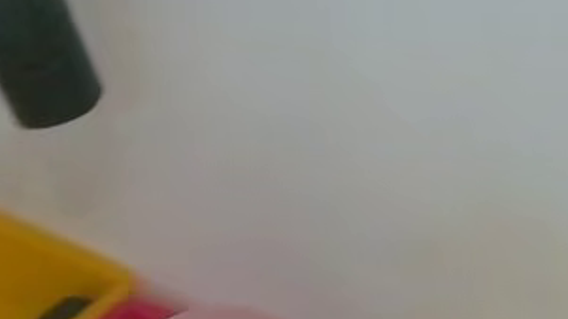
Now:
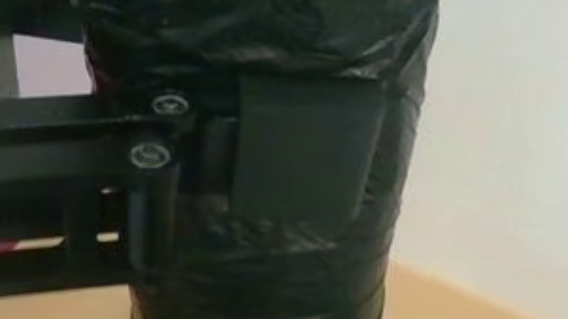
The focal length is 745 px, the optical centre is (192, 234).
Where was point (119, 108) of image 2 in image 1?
moved
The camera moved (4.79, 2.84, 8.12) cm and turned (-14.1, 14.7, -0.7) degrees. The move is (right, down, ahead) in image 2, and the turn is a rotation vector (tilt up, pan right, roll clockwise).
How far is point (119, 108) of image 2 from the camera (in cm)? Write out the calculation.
In image 1: it moved, so can't triangulate
Estimated depth ≈ 9.9 cm
